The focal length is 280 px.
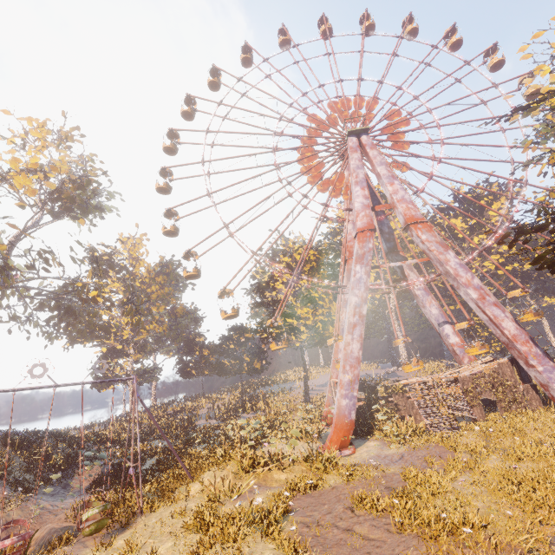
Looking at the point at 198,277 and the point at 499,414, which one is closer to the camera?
the point at 499,414

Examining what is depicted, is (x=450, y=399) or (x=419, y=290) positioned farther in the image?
(x=419, y=290)

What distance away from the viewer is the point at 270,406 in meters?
36.4

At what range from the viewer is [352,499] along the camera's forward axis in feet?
35.4

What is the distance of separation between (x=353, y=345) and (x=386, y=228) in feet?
49.8

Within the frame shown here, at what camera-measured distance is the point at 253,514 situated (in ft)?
31.9

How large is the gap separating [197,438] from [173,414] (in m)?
21.2

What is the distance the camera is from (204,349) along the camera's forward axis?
5466 centimetres

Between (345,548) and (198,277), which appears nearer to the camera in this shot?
(345,548)

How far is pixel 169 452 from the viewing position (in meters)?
22.8

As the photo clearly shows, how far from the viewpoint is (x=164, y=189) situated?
100ft

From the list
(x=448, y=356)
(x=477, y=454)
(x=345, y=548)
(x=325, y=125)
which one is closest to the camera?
(x=345, y=548)

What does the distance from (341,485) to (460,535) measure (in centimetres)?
533

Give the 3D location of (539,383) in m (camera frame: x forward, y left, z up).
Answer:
(18.39, -17.38, -7.04)

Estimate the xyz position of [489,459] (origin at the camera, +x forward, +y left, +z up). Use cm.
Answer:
(1377, -1052, -902)

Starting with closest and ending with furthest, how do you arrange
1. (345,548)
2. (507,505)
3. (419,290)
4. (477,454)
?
(345,548)
(507,505)
(477,454)
(419,290)

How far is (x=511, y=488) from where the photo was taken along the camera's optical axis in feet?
33.6

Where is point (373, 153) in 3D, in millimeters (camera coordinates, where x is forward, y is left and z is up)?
(26891, -9286, 11975)

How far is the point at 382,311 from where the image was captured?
57844 mm

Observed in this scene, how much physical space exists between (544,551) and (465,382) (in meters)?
14.5

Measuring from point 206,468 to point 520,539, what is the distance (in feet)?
46.4

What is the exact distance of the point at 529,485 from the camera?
404 inches

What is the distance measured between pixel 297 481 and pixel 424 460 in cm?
683
